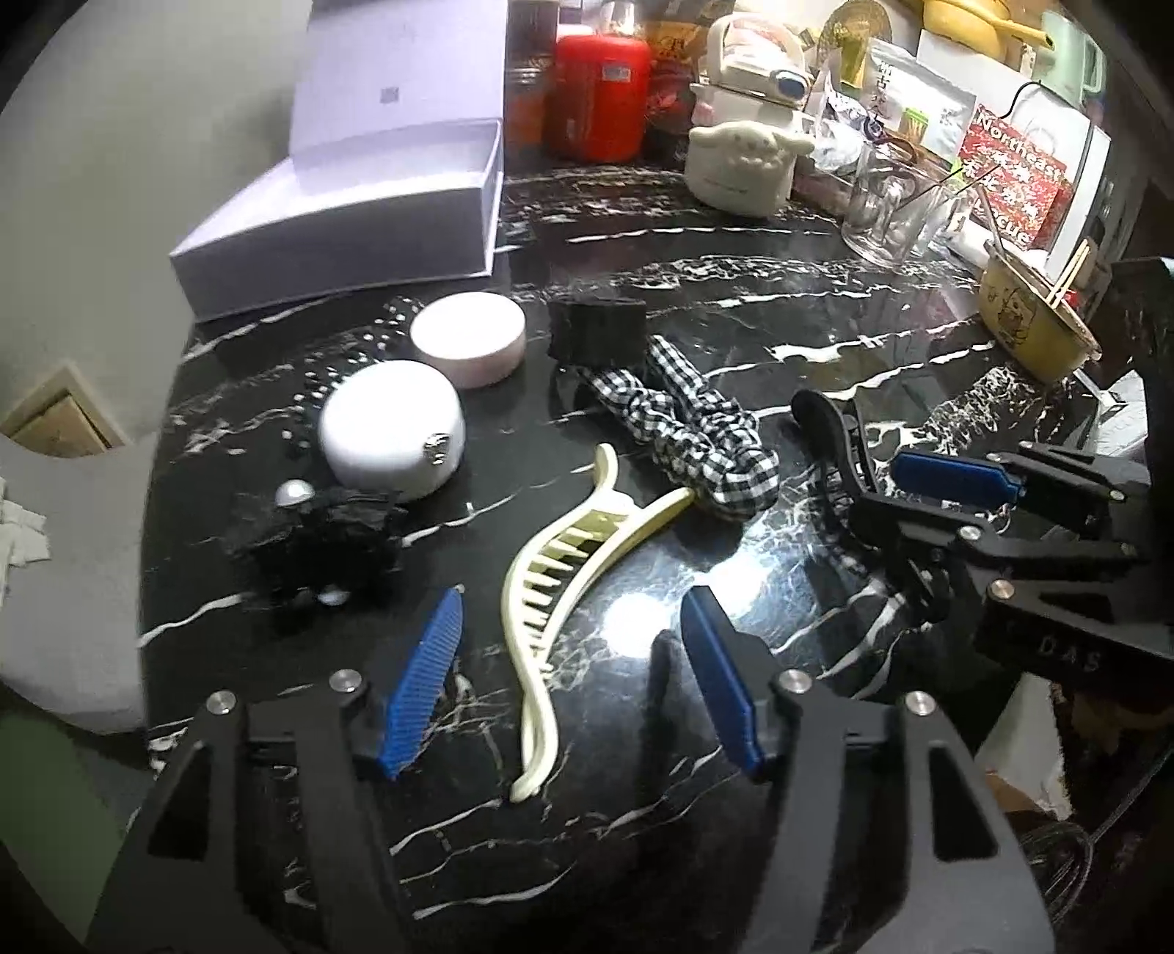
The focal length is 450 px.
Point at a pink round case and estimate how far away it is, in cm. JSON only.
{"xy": [469, 338], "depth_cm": 18.0}
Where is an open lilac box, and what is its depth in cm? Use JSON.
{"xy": [352, 213], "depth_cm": 20.1}
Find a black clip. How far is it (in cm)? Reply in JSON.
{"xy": [837, 439], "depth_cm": 16.0}
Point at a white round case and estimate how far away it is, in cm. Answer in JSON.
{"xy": [392, 434], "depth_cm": 13.0}
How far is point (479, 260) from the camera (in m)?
0.24
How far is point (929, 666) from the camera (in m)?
0.12
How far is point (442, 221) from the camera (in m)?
0.22
